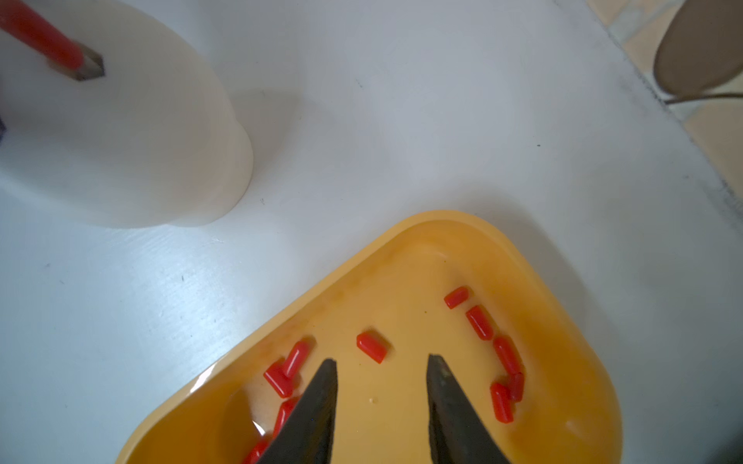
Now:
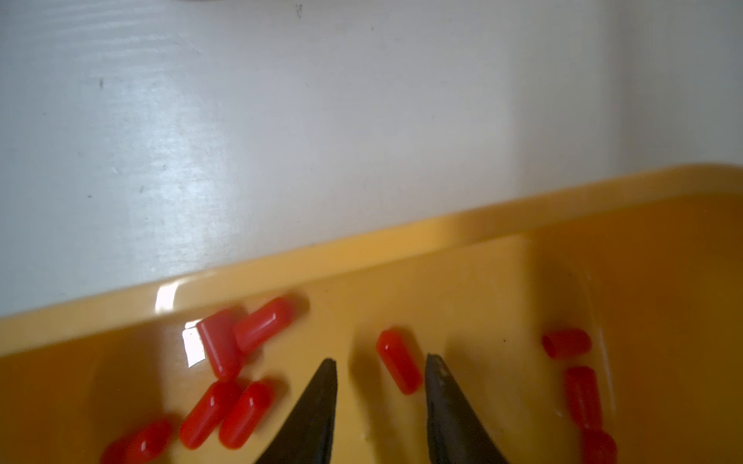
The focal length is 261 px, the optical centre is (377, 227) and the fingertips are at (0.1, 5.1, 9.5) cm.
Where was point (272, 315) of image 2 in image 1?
[297, 351]
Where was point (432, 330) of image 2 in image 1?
[384, 323]
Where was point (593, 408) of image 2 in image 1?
[489, 326]
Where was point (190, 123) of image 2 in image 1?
[229, 277]
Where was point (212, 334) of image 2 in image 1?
[272, 375]
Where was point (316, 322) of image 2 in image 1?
[321, 346]
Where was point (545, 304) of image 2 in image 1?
[437, 281]
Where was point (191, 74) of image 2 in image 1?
[222, 254]
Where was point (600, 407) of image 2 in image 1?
[496, 324]
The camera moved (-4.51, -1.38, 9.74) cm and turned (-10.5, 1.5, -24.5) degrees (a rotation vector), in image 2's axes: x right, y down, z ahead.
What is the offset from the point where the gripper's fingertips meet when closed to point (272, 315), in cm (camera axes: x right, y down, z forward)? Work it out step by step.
Same point in image 1: (297, 351)
Lens distortion: small, but non-square pixels can throw off triangulation
Depth ≈ 10.3 cm
Right of the camera ≈ -4.1 cm
Down from the camera ≈ 3.3 cm
From the fingertips = (right, down, depth) - fingertips = (-4.1, 3.3, 10.3) - (0.1, 5.1, 9.5) = (-4.2, -1.8, 0.8) cm
Between the fingers? maybe
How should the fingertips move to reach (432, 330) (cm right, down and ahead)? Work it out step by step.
Same point in image 1: (384, 323)
Lens distortion: small
With the camera's turn undone = (384, 323) rotated by (10.5, -1.5, 24.5) degrees = (348, 266)
Disparity in x = 348 - 432 = -84 px
Pixels from centre = 348 - 377 = -29 px
Depth = (focal length · move right - pixels from centre · move ahead) / disparity = (261 · (-4.51) - (-29) · 9.74) / (-84) = (-1177.11 - (-282.46)) / (-84) = -894.65 / (-84) = 10.7 cm
Right of the camera ≈ 2.3 cm
Down from the camera ≈ 4.0 cm
From the fingertips = (right, down, depth) - fingertips = (2.3, 4.0, 10.7) - (0.1, 5.1, 9.5) = (2.2, -1.1, 1.2) cm
Between the fingers? no
